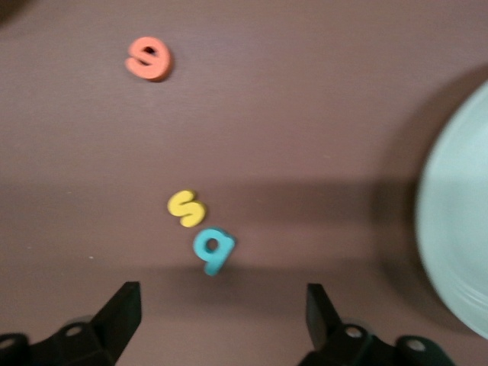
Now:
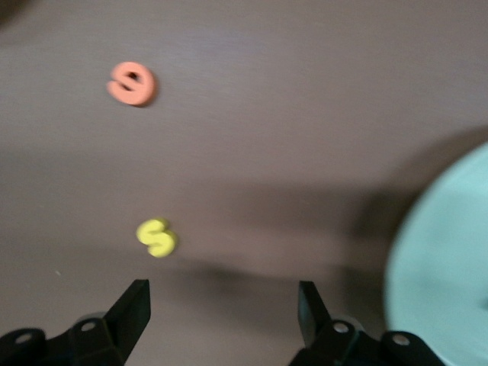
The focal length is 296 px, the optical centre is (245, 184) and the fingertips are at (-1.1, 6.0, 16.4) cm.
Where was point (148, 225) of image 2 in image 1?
[178, 196]
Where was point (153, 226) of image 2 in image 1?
[183, 197]
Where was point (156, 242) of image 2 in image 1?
[188, 213]
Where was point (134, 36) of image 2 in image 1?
[146, 13]
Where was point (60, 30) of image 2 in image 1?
[71, 14]
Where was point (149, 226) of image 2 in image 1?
[179, 198]
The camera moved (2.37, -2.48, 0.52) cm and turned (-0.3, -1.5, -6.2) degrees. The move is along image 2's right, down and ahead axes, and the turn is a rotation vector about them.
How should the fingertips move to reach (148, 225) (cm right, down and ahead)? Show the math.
In image 1: (178, 196)
Lens distortion: small
Corrected for the turn = (178, 196) rotated by (0.3, 1.5, 6.2) degrees = (185, 188)
Disparity in x = 185 − 148 = 37 px
Pixels from centre = 185 − 245 = -60 px
Depth = (focal length × move right − pixels from centre × move ahead) / disparity = (296 × 2.37 − (-60) × 0.52) / 37 = (701.52 − (-31.2)) / 37 = 732.72 / 37 = 19.8 cm
Right of the camera = (x − centre x) × depth / focal length = (148 − 245) × 19.8 / 296 = -6.5 cm
Down from the camera = (y − centre y) × depth / focal length = (225 − 184) × 19.8 / 296 = 2.7 cm
Offset = (right, down, depth) − fingertips = (-6.5, 2.7, 19.8) − (-1.1, 6.0, 16.4) = (-5.4, -3.3, 3.4) cm
Between the fingers? no
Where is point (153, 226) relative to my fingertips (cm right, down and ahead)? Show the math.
In image 1: (183, 197)
Lens distortion: small
Corrected for the turn = (183, 197) rotated by (0.3, 1.5, 6.2) degrees = (190, 189)
Disparity in x = 190 − 153 = 37 px
Pixels from centre = 190 − 245 = -55 px
Depth = (focal length × move right − pixels from centre × move ahead) / disparity = (296 × 2.37 − (-55) × 0.52) / 37 = (701.52 − (-28.6)) / 37 = 730.12 / 37 = 19.7 cm
Right of the camera = (x − centre x) × depth / focal length = (153 − 245) × 19.7 / 296 = -6.1 cm
Down from the camera = (y − centre y) × depth / focal length = (226 − 184) × 19.7 / 296 = 2.8 cm
Offset = (right, down, depth) − fingertips = (-6.1, 2.8, 19.7) − (-1.1, 6.0, 16.4) = (-5.0, -3.2, 3.3) cm
Between the fingers? no
